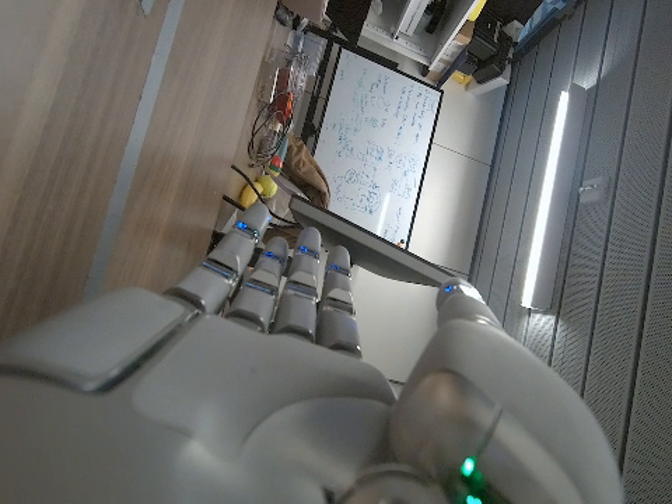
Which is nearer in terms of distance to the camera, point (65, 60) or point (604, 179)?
point (65, 60)

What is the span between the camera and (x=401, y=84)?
223.3cm

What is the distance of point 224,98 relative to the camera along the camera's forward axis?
0.384m

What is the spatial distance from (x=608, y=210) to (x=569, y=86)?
0.806 m

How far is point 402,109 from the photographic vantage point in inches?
87.19

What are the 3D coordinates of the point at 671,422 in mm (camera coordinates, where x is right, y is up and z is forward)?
(1212, -568, 1032)

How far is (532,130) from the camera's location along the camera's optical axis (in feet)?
7.243

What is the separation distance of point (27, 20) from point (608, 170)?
209.3cm

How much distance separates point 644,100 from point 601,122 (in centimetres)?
21.4

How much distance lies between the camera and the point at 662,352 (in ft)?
3.631

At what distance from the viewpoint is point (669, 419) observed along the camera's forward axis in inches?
40.84

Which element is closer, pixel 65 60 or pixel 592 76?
pixel 65 60

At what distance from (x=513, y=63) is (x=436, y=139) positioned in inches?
37.34

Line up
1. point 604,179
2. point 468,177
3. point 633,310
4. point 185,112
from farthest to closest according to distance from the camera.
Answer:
point 468,177 > point 604,179 > point 633,310 > point 185,112

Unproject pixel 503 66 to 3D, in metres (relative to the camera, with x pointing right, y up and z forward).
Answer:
(1.277, 1.302, 2.312)

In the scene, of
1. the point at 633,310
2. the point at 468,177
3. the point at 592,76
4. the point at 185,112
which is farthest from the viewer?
the point at 468,177

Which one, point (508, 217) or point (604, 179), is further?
point (508, 217)

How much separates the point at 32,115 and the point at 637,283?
5.988 feet

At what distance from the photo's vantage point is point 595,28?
72.92 inches

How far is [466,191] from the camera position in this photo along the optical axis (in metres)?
2.604

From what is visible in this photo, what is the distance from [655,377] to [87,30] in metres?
1.744

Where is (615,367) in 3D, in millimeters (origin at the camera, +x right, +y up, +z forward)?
(1208, -462, 1254)

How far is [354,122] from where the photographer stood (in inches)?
85.03
